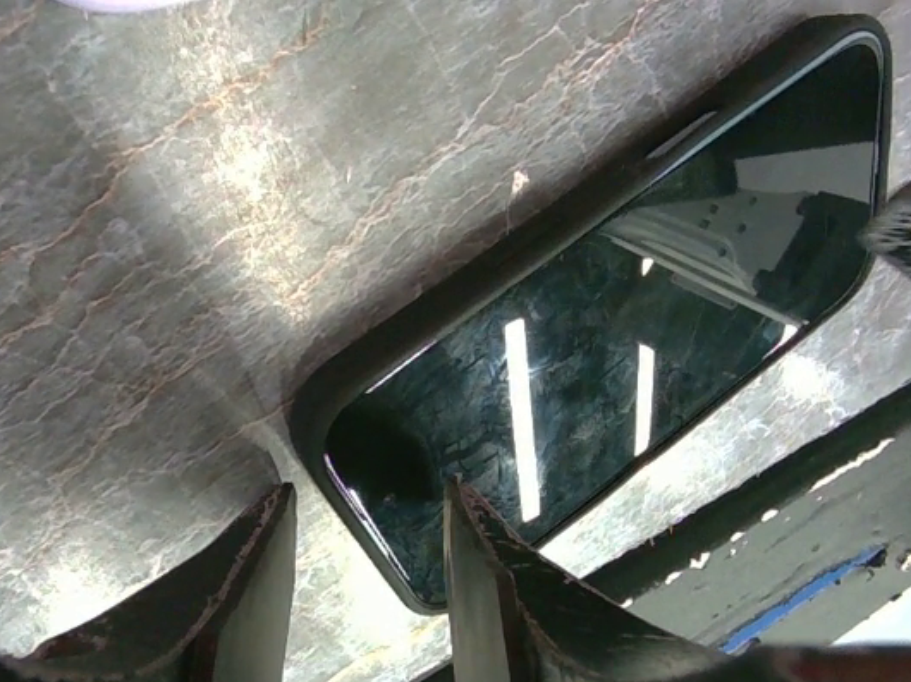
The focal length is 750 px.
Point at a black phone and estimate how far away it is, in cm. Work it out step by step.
Location: (525, 383)
Edge pixels: (343, 518), (887, 129)
Size in pixels = √((887 - 343)² + (518 - 129)²) = 669 px
True size ≈ 15.0 cm
Distance = focal length · true size / size in pixels = 750 · 15.0 / 669 = 16.8 cm
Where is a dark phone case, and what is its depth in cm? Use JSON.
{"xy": [824, 35], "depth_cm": 15.1}
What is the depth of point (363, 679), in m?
0.192
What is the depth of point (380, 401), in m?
0.140
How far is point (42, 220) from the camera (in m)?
0.107
